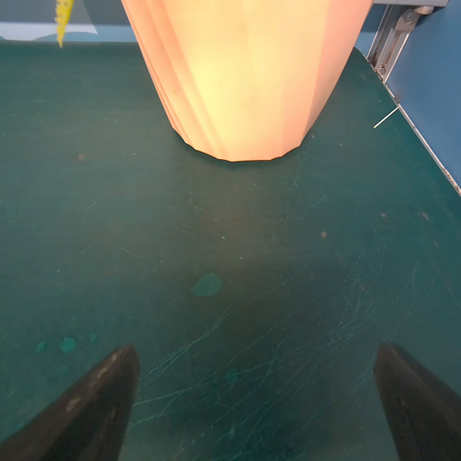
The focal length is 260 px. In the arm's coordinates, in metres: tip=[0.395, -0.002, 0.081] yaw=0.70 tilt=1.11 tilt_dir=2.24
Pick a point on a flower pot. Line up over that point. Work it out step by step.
Flower pot: at (243, 79)
Going straight down, the gripper lands at: (245, 386)
Gap right in the image ≈ -0.010 m
Gap up in the image ≈ 0.152 m
Image right, in the arm's axes = (cos(yaw), sin(yaw)) = (cos(0.70), sin(0.70)) = (0.765, 0.644)
Image up, in the arm's axes = (-sin(yaw), cos(yaw)) = (-0.644, 0.765)
Move = gap right × image right + gap up × image up = -0.010 × (0.765, 0.644) + 0.152 × (-0.644, 0.765) = (-0.106, 0.110) m
Target = tip + move = (0.395, -0.002) + (-0.106, 0.110) = (0.289, 0.108) m
Length of the move = √((-0.106)² + 0.110²) = 0.153 m
Lined up before the move (within 0.02 m)? 0.153 ≥ 0.02, so no
